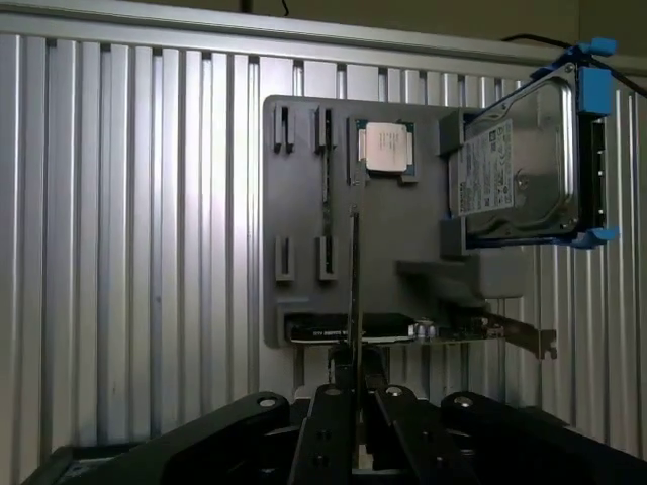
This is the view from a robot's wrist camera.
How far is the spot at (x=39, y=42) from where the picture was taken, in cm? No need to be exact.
31 centimeters

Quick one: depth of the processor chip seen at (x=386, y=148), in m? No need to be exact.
0.34 meters

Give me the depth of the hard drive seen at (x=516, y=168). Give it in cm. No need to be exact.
26 centimeters

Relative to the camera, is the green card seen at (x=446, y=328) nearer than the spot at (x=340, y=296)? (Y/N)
Y

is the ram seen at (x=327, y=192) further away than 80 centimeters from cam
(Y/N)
N

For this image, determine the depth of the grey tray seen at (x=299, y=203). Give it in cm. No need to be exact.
34 centimeters

